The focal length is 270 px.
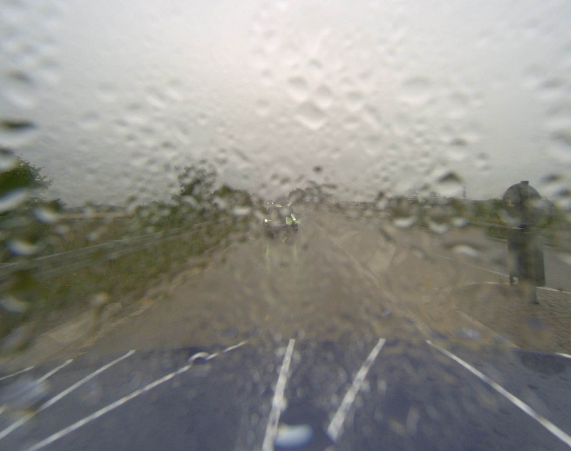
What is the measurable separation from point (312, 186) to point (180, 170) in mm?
57643

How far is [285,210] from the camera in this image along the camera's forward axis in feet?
51.4

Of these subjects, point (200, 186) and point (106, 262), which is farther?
point (200, 186)

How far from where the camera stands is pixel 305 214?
30.5 meters

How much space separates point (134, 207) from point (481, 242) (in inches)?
586

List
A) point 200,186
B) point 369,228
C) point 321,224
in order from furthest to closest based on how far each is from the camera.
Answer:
point 200,186 > point 321,224 > point 369,228

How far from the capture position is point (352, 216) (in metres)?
26.1

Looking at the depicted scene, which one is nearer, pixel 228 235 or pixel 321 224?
pixel 228 235

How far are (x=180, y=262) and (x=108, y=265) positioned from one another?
2289 millimetres

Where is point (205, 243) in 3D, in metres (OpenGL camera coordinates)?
(-2.92, -0.64, -9.97)

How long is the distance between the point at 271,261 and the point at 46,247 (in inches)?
324

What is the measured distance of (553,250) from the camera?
27.7 ft

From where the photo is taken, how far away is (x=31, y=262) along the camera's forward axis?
866cm

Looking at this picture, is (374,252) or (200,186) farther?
(200,186)

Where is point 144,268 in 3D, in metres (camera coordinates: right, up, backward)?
(-3.16, -0.95, -6.19)

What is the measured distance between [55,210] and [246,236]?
7332 millimetres

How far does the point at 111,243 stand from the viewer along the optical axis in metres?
10.2

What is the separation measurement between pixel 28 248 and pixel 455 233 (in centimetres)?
1694

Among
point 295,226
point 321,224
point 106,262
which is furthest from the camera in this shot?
point 321,224

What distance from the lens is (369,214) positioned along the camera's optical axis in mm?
24435

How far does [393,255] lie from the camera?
8138 millimetres

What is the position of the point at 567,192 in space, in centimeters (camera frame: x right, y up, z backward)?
(1286, 148, -1168)

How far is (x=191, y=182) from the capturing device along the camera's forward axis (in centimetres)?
2160
